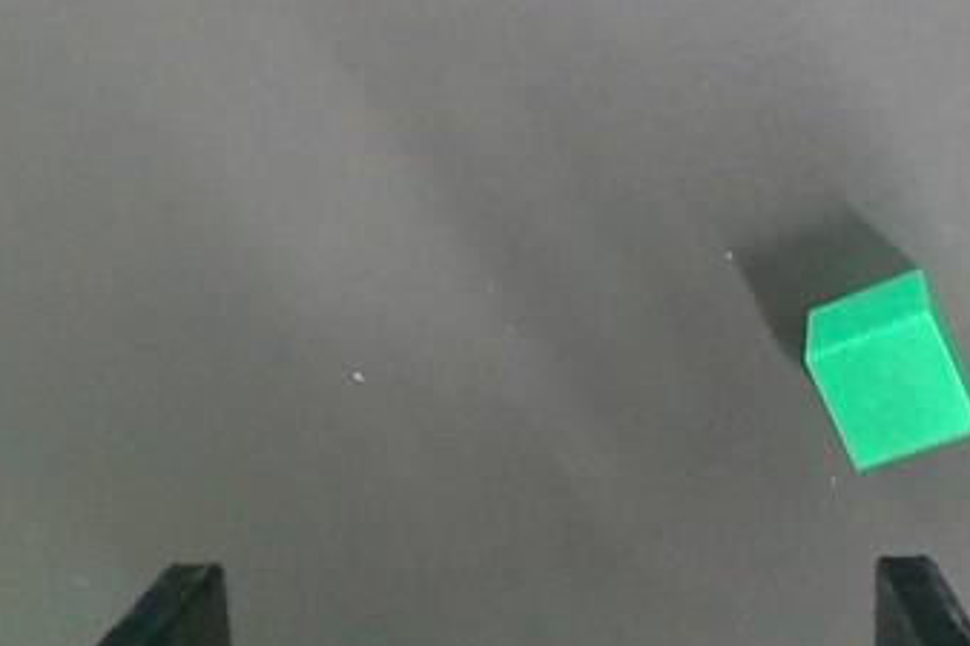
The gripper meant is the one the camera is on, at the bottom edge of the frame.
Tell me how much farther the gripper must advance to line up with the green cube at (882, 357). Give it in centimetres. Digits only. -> 12.3
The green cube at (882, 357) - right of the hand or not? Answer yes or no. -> yes
